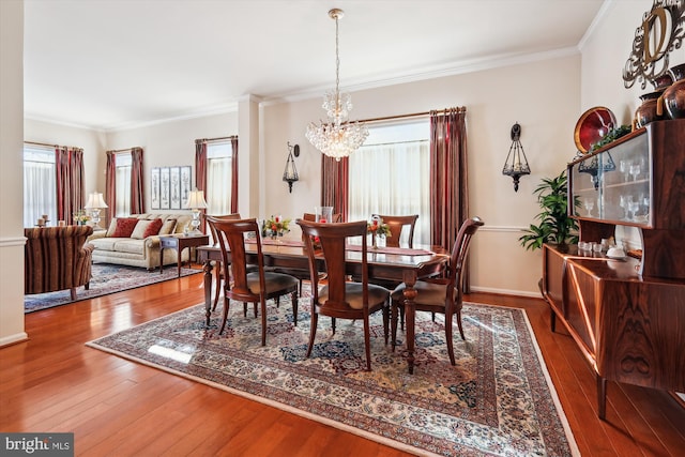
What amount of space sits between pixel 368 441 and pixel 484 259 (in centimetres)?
325

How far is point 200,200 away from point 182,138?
177 centimetres

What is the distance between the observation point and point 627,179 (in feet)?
6.14

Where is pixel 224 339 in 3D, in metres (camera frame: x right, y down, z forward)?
(-0.95, 0.89, 2.72)

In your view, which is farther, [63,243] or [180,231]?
[180,231]

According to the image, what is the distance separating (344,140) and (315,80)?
191cm

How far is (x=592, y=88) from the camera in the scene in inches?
137

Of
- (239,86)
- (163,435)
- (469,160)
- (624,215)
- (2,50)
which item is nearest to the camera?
(163,435)

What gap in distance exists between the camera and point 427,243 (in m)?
4.54

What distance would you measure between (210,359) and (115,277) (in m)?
3.60

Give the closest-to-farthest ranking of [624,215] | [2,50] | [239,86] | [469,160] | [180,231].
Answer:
[624,215]
[2,50]
[469,160]
[239,86]
[180,231]

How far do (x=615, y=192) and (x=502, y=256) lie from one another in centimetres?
224

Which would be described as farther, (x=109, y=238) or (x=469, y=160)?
(x=109, y=238)

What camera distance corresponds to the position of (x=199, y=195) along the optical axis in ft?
19.2

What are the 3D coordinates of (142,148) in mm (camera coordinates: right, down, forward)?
(-4235, -1703, 7180)

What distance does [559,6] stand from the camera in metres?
3.07

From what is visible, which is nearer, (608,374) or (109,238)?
(608,374)

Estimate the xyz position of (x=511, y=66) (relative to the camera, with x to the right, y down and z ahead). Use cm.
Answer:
(203, -194, 407)

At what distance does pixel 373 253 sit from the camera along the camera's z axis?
8.77 ft

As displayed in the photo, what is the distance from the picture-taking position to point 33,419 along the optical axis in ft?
5.60

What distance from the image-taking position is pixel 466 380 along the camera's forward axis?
6.97ft

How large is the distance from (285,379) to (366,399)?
542 millimetres

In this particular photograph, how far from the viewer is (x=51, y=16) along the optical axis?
10.5 ft
